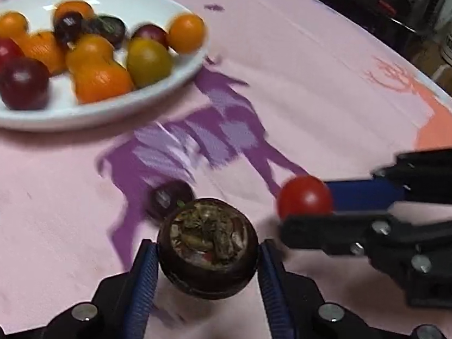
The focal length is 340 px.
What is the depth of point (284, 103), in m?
0.29
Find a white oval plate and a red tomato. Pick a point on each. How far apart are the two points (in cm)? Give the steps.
White oval plate: at (134, 6), depth ≈ 34.4 cm
Red tomato: at (303, 195), depth ≈ 15.3 cm
Offset across the image ≈ 23.4 cm
Depth offset = 34.4 - 15.3 = 19.1 cm
Total distance = √(offset across the image² + depth offset²) = √(23.4² + 19.1²) = 30.2 cm
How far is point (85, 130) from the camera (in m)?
0.23
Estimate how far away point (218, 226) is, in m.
0.11
